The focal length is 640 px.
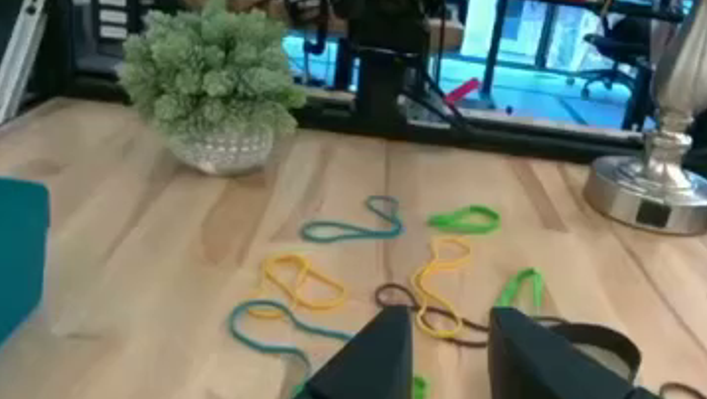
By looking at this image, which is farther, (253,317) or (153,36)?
(153,36)

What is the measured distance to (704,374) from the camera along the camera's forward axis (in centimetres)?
38.2

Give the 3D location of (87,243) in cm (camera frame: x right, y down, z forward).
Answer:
(-18.2, 3.1, 45.8)

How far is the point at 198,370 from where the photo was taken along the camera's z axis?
13.55 inches

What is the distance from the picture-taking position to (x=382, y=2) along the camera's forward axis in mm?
568

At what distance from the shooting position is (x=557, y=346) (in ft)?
0.28

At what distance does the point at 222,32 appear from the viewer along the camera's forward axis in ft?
1.77

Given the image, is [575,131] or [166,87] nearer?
[166,87]

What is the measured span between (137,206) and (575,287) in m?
0.34

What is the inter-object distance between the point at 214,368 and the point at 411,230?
0.23 metres

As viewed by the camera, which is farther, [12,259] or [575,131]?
[575,131]

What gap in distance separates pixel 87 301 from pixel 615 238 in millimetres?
427

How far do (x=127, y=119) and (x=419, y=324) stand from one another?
0.45 m

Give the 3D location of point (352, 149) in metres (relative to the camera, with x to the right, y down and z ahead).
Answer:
(0.000, -0.054, 0.703)

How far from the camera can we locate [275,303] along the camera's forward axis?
16.21 inches

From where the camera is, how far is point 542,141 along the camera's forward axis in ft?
2.47

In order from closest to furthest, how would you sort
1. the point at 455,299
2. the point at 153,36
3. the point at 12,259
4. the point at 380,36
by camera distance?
the point at 12,259 < the point at 455,299 < the point at 153,36 < the point at 380,36

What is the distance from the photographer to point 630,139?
802 millimetres

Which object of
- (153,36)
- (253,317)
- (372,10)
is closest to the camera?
(253,317)

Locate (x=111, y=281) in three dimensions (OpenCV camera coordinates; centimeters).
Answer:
(-15.1, 5.2, 41.6)

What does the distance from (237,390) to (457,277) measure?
193 mm

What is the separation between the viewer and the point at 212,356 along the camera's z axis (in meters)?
0.36

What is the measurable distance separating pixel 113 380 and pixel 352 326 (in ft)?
0.45
